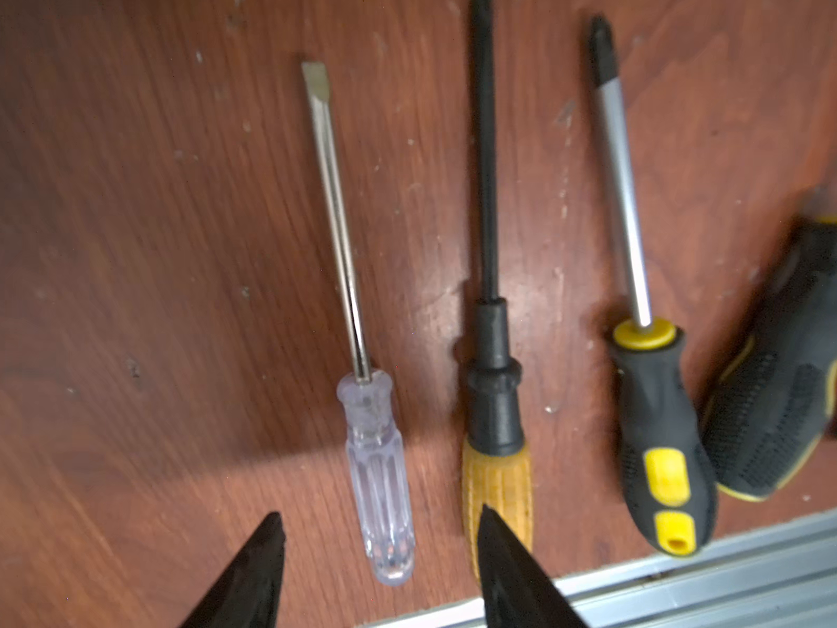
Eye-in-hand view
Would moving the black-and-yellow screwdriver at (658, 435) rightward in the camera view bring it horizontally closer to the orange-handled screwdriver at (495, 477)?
no

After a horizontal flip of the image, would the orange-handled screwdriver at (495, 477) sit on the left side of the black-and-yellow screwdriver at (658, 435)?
no

